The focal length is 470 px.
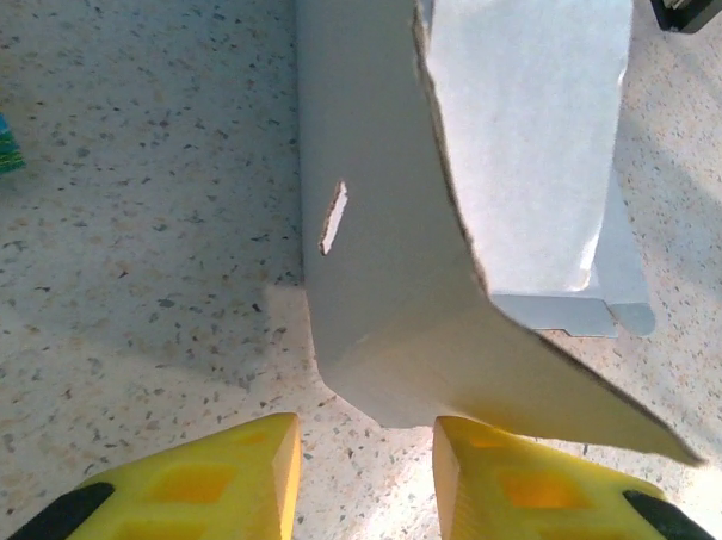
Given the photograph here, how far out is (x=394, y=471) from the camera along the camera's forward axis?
0.542 feet

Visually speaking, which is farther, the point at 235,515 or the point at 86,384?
the point at 86,384

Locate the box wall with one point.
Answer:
[372, 260]

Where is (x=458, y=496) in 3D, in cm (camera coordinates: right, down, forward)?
(1.5, 3.5, 7.0)

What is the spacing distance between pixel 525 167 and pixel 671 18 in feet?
0.404

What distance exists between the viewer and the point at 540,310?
0.219 meters

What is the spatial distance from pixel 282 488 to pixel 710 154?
390 millimetres

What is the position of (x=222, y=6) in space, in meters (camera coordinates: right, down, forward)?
(-0.059, -0.111, 0.195)

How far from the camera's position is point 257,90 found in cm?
18.9

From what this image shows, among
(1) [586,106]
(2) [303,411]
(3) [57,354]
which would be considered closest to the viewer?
(1) [586,106]

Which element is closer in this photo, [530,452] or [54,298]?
[530,452]

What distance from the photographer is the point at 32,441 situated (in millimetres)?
125

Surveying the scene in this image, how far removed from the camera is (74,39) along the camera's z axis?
0.537ft

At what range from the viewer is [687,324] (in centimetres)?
26.3

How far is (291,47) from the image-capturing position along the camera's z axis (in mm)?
203

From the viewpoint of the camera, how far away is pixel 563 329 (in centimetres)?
22.1

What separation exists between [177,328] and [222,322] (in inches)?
0.57

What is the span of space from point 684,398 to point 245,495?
10.32 inches
